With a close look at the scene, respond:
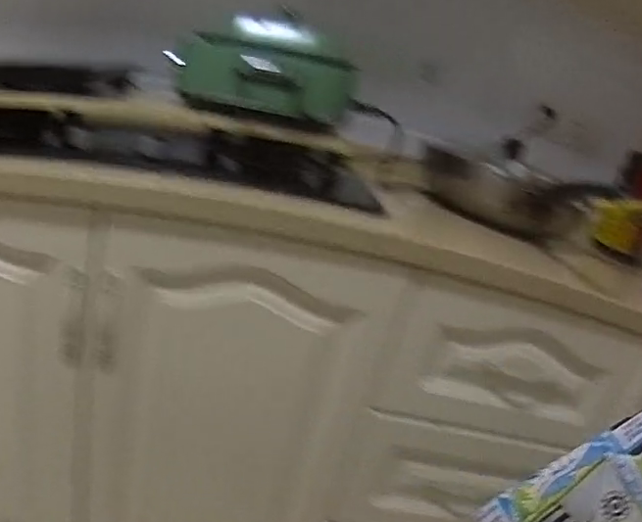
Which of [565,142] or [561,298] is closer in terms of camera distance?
[561,298]

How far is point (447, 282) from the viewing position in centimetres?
83.7

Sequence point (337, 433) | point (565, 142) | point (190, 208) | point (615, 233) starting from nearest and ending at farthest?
point (190, 208) < point (337, 433) < point (615, 233) < point (565, 142)

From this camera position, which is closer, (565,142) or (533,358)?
(533,358)

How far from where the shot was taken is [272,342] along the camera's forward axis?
85.3 cm

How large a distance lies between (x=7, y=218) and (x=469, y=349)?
66.7 centimetres

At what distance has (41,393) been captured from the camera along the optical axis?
0.85 meters

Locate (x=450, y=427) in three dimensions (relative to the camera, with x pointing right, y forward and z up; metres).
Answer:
(0.203, 0.920, -0.250)

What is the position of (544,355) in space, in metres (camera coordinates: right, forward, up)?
(0.338, 0.887, -0.128)

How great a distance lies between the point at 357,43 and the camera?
1278 millimetres

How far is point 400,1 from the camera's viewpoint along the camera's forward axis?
1.25m

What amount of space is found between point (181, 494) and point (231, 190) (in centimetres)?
50.0

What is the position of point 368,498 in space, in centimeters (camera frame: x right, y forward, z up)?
(8.2, 96.2, -38.6)

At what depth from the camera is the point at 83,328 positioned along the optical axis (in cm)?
82.3

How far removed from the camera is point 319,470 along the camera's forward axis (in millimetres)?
936

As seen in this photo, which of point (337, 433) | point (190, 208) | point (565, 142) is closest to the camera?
point (190, 208)

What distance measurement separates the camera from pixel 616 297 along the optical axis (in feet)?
2.88

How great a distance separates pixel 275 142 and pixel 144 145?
7.66 inches

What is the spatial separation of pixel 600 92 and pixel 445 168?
576 mm

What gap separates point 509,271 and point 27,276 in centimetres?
65.7

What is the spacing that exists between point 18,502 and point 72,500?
10.6cm

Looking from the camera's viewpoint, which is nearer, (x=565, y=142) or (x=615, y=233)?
(x=615, y=233)

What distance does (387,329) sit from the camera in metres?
0.86
